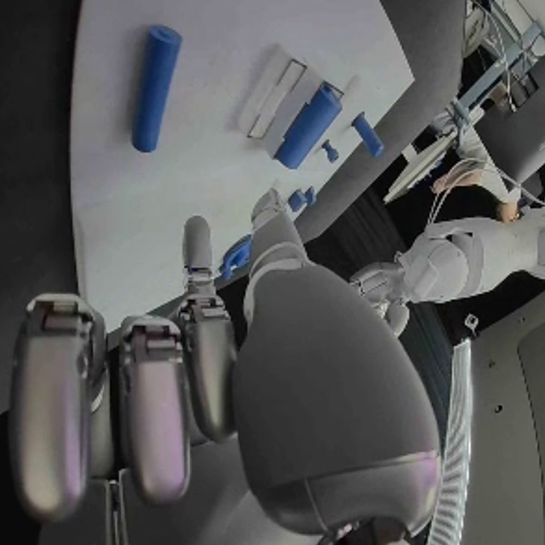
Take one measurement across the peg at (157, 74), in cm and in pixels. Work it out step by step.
Actual span ≈ 5.1 cm
Opposite edges: (144, 152), (165, 27)
Span in the image = sqrt((165 - 144)^2 + (152 - 27)^2) = 127 px
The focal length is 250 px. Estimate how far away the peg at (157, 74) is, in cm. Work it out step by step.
Distance = focal length * actual span / span in the image = 250 * 5.1 / 127 = 10.0 cm
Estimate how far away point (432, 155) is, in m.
1.225
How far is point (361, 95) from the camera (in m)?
0.228
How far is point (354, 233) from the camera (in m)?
1.549
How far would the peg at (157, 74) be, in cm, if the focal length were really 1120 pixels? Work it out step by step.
Distance = focal length * actual span / span in the image = 1120 * 5.1 / 127 = 45.0 cm
